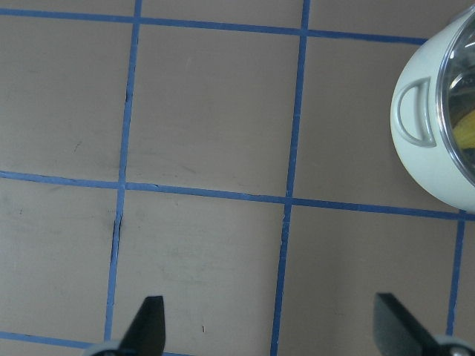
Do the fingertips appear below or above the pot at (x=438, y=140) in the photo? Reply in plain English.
In the photo, the fingertips are below the pot at (x=438, y=140).

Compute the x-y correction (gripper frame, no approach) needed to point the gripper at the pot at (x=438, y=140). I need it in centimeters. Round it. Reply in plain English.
About 19 centimeters to the right and 8 centimeters up.

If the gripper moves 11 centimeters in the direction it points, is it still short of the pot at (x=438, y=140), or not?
Yes

